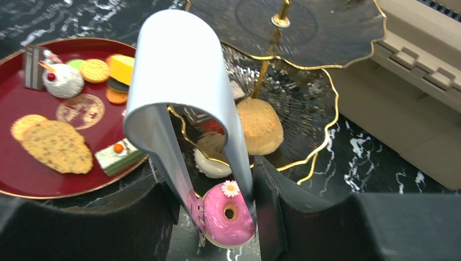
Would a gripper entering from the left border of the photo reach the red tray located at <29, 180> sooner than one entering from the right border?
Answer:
yes
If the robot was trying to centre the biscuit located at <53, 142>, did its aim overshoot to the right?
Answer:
yes
